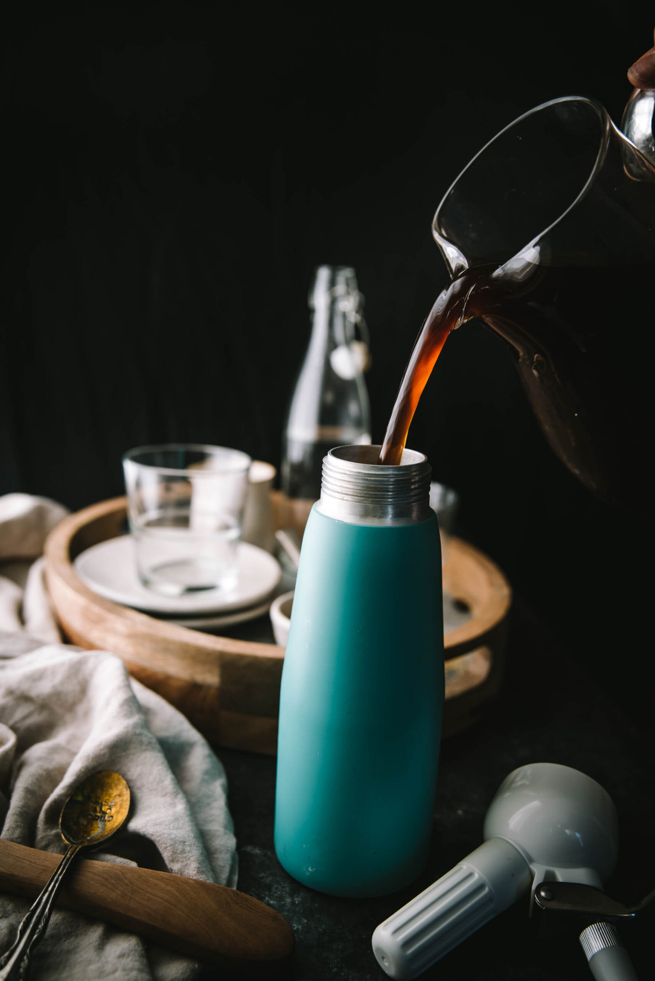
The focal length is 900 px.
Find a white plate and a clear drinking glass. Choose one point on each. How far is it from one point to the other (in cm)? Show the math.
White plate: at (130, 591), depth: about 70.5 cm
Clear drinking glass: at (185, 514), depth: about 73.6 cm
Difference across the image: about 7.1 cm
Depth difference = 73.6 - 70.5 = 3.1 cm
Total distance = sqrt(difference across the image^2 + depth difference^2) = sqrt(7.1^2 + 3.1^2) = 7.7 cm
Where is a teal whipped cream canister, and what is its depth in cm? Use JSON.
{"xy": [361, 681], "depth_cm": 45.0}
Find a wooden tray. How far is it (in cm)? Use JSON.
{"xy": [257, 668], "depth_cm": 57.6}
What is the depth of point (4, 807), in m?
0.502
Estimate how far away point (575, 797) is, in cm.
48.2
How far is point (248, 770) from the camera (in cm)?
58.4
